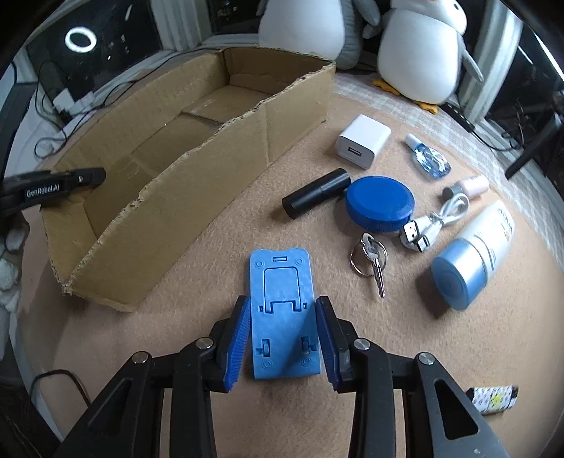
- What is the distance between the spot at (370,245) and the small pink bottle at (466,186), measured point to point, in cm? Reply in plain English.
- In the real scene, the spot at (370,245) and the small pink bottle at (466,186) are separated by 12.3 centimetres, point to point.
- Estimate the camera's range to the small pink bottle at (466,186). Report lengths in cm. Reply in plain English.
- The camera's distance to the small pink bottle at (466,186) comes out to 14.7 centimetres.
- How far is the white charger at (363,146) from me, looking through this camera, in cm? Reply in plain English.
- The depth of the white charger at (363,146) is 15.7 centimetres.
